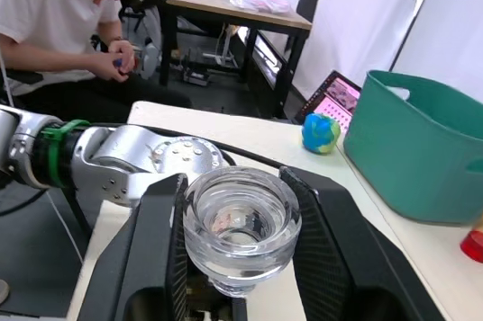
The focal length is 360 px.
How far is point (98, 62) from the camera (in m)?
1.04
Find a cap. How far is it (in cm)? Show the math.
Position in the image: (476, 244)
Endpoints: (474, 229), (474, 260)
Apparent span = 260 - 229 = 31 px
Real span ≈ 4.1 cm
Distance from the camera = focal length * real span / apparent span = 360 * 4.1 / 31 = 47.6 cm
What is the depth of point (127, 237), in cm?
6.9
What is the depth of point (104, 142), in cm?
29.6
